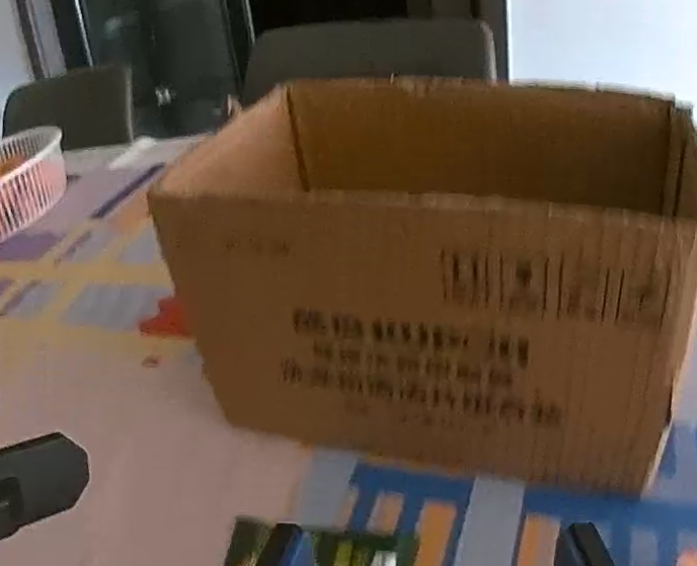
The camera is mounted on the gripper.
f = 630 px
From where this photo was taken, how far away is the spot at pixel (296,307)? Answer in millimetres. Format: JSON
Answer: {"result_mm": 267}
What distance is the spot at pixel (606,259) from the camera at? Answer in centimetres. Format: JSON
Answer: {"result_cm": 19.5}
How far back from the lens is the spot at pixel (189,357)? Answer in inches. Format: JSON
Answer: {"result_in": 16.3}
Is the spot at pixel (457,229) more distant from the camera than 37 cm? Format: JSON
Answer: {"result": false}
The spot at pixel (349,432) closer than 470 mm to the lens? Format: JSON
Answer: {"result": true}
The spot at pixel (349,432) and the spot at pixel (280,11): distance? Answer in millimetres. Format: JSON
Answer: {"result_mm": 3649}
